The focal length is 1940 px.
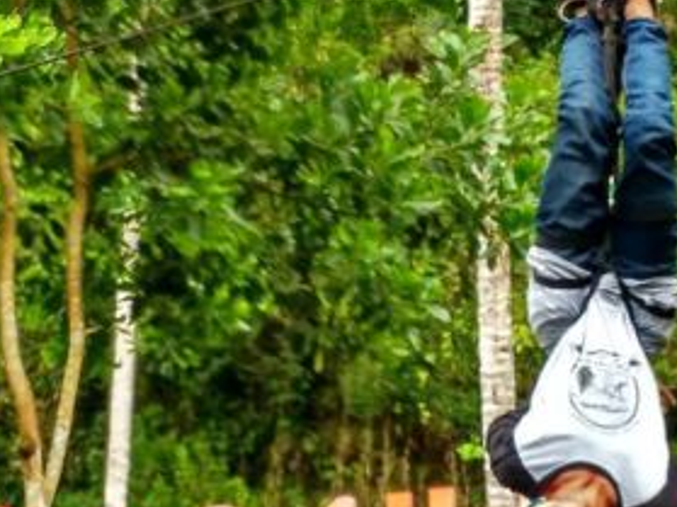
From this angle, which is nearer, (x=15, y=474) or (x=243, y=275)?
(x=243, y=275)

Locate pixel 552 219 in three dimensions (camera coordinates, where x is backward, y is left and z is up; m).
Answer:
(-5.64, -0.62, 0.10)

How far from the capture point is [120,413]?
1395 cm

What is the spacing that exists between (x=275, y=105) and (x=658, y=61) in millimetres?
4439

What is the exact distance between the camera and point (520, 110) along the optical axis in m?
10.5

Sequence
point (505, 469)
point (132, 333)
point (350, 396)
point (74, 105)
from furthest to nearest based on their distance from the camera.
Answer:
point (350, 396)
point (132, 333)
point (74, 105)
point (505, 469)

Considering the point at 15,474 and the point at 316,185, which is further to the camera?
the point at 15,474

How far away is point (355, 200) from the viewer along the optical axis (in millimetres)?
9709

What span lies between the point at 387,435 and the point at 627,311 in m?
10.2

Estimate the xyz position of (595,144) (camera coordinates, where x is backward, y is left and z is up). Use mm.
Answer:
(-5649, -751, 320)

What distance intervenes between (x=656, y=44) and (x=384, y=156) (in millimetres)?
3926

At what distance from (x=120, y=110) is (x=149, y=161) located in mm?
316

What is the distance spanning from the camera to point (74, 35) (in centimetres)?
980

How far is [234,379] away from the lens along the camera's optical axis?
16489 millimetres

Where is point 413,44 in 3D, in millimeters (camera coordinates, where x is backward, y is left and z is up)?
(-17278, -669, 1847)

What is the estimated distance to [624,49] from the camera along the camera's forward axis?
19.1 ft

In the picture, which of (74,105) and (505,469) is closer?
(505,469)

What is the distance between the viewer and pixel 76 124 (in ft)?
30.9

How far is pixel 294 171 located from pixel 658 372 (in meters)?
6.09

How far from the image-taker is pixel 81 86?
8.99m

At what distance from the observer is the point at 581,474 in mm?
5297

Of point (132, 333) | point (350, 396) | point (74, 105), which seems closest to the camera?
point (74, 105)

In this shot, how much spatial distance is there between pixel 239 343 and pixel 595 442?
1083 cm
